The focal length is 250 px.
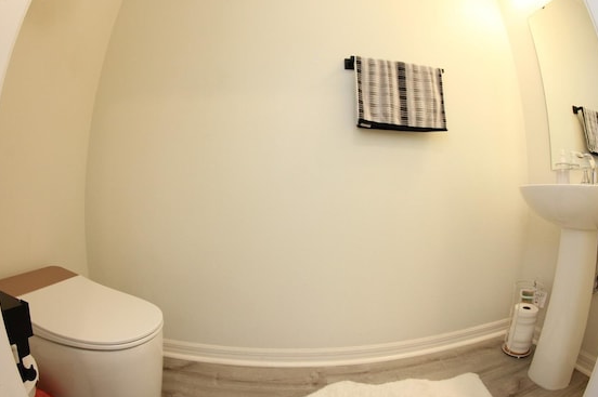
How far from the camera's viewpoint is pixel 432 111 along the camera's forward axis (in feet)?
4.29

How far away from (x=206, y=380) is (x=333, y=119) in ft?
4.73

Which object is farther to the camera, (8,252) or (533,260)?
(533,260)

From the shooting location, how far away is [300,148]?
1316mm

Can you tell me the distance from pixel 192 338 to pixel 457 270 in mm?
1552

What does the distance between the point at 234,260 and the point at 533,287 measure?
5.86 feet

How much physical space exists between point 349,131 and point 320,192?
368 millimetres

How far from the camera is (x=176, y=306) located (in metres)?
1.39

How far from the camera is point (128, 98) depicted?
135 centimetres

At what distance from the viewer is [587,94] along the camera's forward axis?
3.93ft

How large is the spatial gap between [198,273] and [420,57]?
67.7 inches

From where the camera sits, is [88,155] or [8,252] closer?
[8,252]

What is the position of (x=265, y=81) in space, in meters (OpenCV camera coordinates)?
(-0.17, -0.62, 1.29)

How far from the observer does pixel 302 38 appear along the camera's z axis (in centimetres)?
129

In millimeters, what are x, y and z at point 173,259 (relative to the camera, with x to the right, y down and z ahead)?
(-657, 316, 1371)

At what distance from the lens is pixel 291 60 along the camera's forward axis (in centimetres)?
129

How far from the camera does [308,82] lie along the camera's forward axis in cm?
130

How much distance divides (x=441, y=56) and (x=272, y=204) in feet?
4.28

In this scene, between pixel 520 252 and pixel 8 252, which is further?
pixel 520 252

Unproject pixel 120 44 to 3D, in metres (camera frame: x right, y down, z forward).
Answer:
(-0.96, -0.84, 1.35)

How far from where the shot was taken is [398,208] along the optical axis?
4.54 feet
